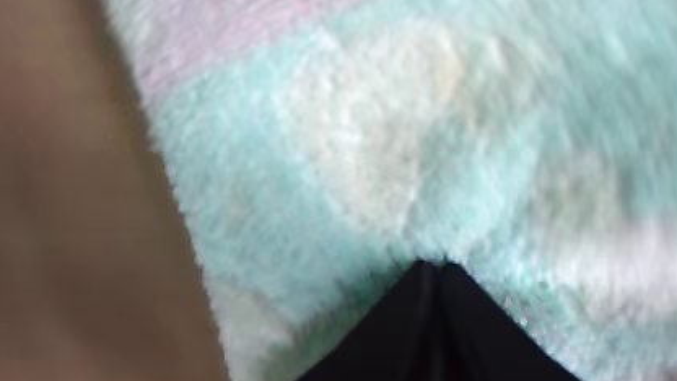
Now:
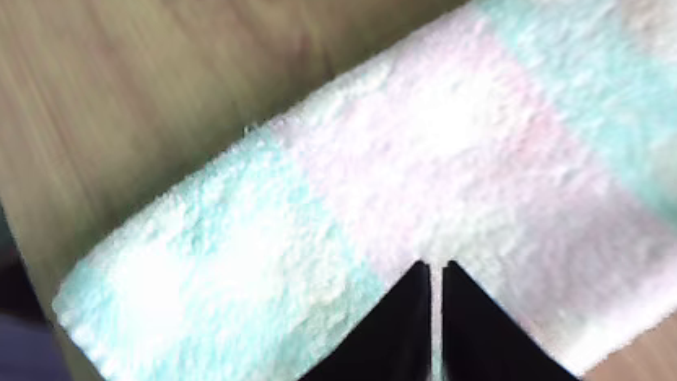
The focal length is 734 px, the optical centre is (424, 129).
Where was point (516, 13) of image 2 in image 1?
out of view
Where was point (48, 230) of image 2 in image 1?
out of view
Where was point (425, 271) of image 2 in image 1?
on the gripper
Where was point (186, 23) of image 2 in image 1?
out of view
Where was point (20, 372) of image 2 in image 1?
out of view
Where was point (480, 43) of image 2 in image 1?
out of view
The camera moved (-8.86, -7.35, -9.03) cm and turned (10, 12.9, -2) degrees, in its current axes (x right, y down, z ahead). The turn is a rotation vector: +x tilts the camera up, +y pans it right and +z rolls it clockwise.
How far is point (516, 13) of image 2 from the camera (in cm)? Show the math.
Same point in image 1: out of view, so can't triangulate
Depth by eye ≈ 24.4 cm
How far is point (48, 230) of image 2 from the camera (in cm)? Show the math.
Same point in image 1: out of view, so can't triangulate
Depth by eye ≈ 24.4 cm
